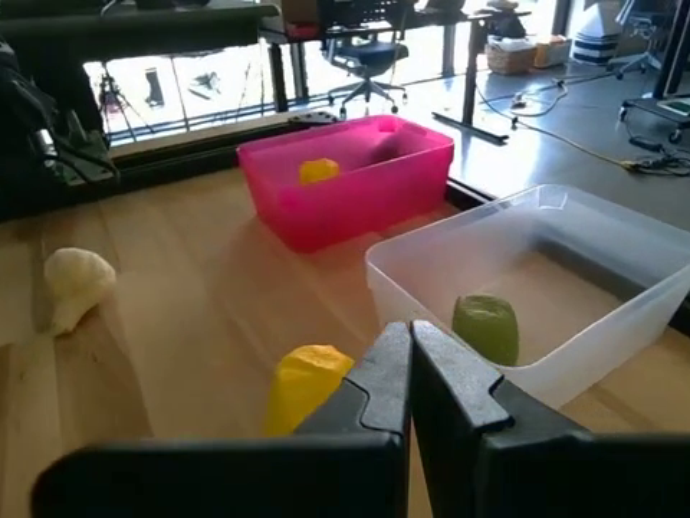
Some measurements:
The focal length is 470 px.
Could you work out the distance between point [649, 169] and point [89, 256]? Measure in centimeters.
294.9
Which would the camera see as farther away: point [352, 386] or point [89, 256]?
point [89, 256]
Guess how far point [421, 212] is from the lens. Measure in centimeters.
45.7
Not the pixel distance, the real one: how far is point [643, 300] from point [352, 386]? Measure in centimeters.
22.3
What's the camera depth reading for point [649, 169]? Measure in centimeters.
254.1
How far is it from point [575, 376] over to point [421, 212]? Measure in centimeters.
25.0
